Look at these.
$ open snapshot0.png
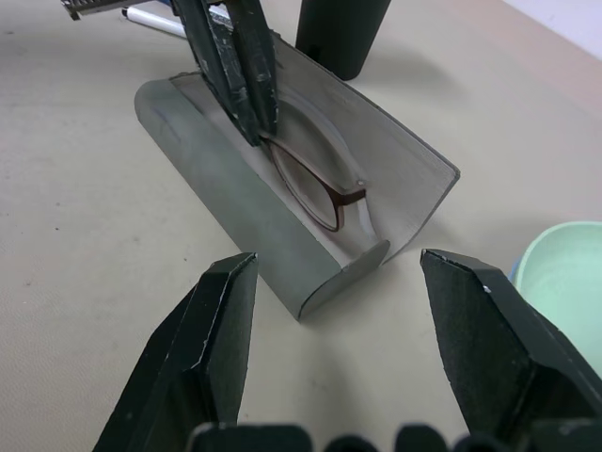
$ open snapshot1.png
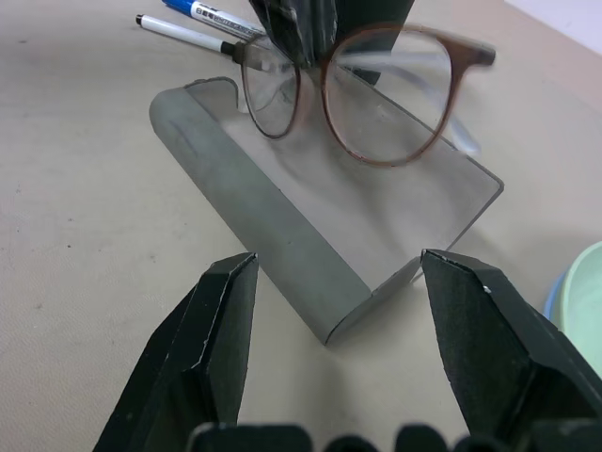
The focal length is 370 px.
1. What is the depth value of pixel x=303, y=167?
Approx. 8.3 inches
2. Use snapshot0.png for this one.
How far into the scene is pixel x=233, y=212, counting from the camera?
Approx. 6.6 inches
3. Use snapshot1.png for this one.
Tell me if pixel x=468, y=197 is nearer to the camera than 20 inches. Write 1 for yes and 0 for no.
1
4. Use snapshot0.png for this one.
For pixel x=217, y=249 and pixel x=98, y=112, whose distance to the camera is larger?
Pixel x=98, y=112
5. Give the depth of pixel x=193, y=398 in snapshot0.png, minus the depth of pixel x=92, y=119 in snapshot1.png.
-5.5 inches
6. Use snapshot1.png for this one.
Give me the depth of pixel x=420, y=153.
Approx. 7.0 inches
